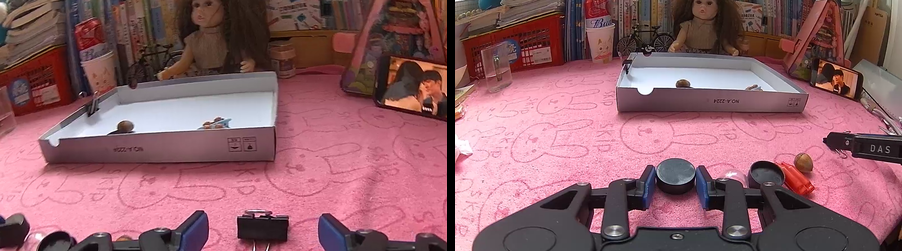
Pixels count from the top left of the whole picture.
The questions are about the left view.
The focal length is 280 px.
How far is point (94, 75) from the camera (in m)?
0.50
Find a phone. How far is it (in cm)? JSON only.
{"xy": [430, 95], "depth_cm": 33.8}
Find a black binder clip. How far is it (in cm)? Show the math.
Pixel: (263, 228)
Edges: (238, 238), (286, 238)
Size in the image = 286 - 238 = 48 px
Real size ≈ 3.2 cm
Depth = focal length × real size / size in the image = 280 × 3.2 / 48 = 18.7 cm
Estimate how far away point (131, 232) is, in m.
0.19
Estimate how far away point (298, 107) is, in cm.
39.5
